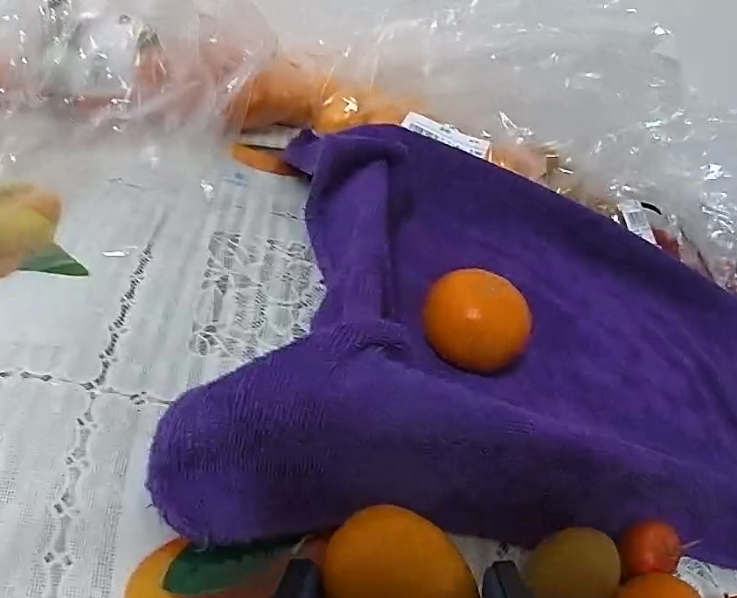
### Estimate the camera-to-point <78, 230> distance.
Approx. 0.194 metres.

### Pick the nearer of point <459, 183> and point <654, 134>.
Point <459, 183>.

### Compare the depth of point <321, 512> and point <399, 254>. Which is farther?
Point <399, 254>.

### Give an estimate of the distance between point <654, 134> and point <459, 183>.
Approx. 0.211 metres.

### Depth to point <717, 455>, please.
Approx. 0.219 metres.

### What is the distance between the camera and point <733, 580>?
Approx. 0.162 metres.

